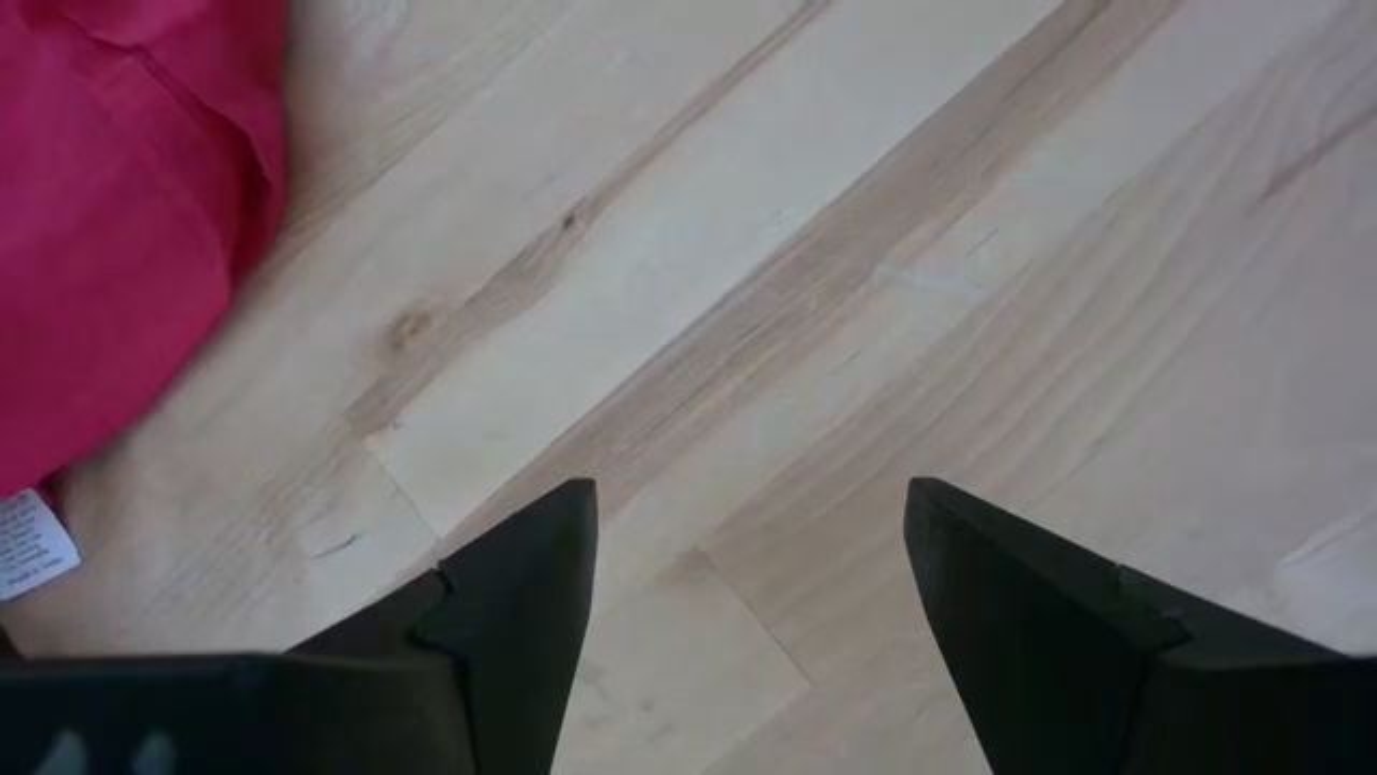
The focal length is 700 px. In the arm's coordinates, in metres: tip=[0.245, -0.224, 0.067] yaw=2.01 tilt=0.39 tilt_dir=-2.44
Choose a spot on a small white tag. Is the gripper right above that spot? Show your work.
Small white tag: pixel (39, 558)
Going straight down, the gripper lands at: (764, 474)
Gap right in the image ≈ -0.222 m
Gap up in the image ≈ -0.028 m
Image right, in the arm's axes = (cos(yaw), sin(yaw)) = (cos(2.01), sin(2.01)) = (-0.425, 0.905)
Image up, in the arm's axes = (-sin(yaw), cos(yaw)) = (-0.905, -0.425)
Move = gap right · image right + gap up · image up = -0.222 · (-0.425, 0.905) + (-0.028) · (-0.905, -0.425) = (0.120, -0.189) m
Target = tip + move = (0.245, -0.224) + (0.120, -0.189) = (0.365, -0.413) m
Distance to move = √(0.120² + (-0.189)²) = 0.224 m
Lined up (within 0.02 m)? 0.224 ≥ 0.02, so no
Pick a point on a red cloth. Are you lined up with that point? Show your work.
Red cloth: pixel (140, 78)
Going straight down, the gripper lands at: (764, 474)
Gap right in the image ≈ -0.161 m
Gap up in the image ≈ 0.104 m
Image right, in the arm's axes = (cos(yaw), sin(yaw)) = (cos(2.01), sin(2.01)) = (-0.425, 0.905)
Image up, in the arm's axes = (-sin(yaw), cos(yaw)) = (-0.905, -0.425)
Move = gap right · image right + gap up · image up = -0.161 · (-0.425, 0.905) + 0.104 · (-0.905, -0.425) = (-0.026, -0.190) m
Target = tip + move = (0.245, -0.224) + (-0.026, -0.190) = (0.219, -0.414) m
Distance to move = √((-0.026)² + (-0.190)²) = 0.192 m
Lined up (within 0.02 m)? 0.192 ≥ 0.02, so no
